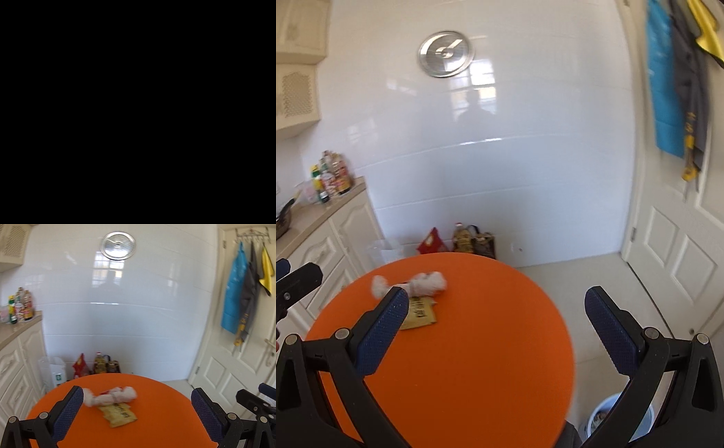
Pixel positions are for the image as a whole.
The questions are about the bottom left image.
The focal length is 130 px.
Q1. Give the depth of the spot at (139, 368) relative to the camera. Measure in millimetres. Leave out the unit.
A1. 1601

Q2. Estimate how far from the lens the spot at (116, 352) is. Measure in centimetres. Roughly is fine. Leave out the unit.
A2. 144

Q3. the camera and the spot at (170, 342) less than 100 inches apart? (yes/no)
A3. yes

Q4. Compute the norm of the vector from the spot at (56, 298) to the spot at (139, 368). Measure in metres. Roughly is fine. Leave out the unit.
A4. 1.26

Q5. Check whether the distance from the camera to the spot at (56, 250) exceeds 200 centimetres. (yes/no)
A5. no

